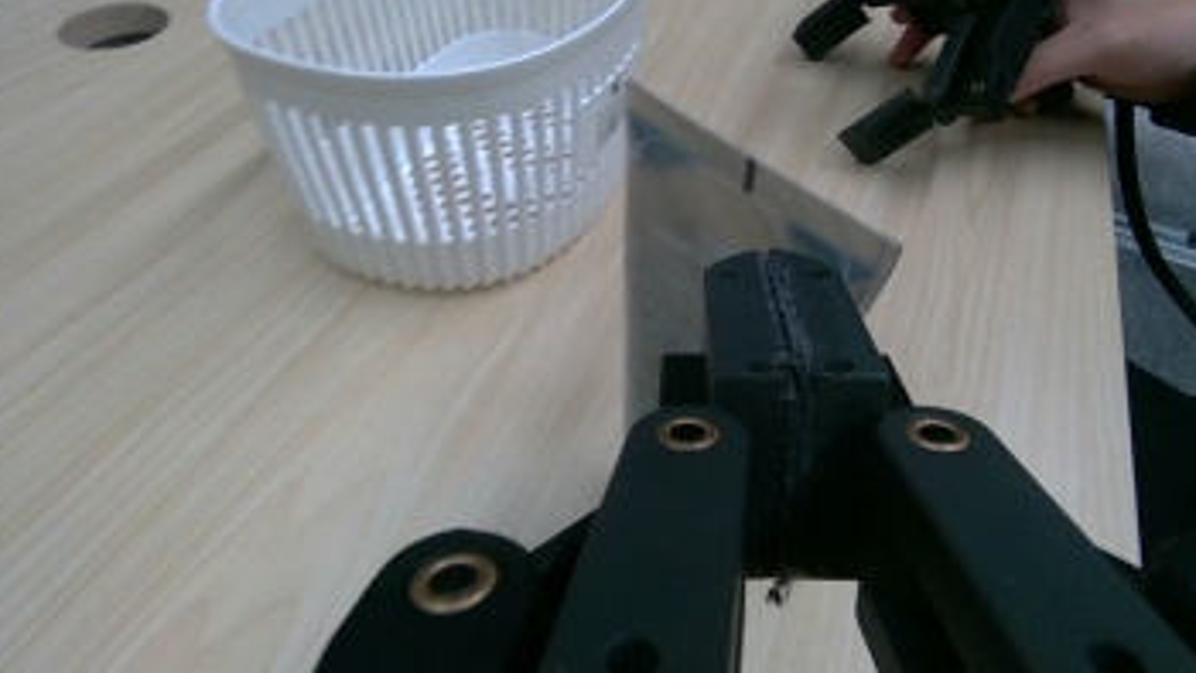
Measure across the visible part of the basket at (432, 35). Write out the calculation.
Actual size ≈ 12.0 cm
Edge pixels: (234, 63), (623, 81)
Size in the image = √((623 − 234)² + (81 − 63)²) = 389 px
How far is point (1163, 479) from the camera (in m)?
0.350
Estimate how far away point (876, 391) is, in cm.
8.0
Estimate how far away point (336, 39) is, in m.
0.282
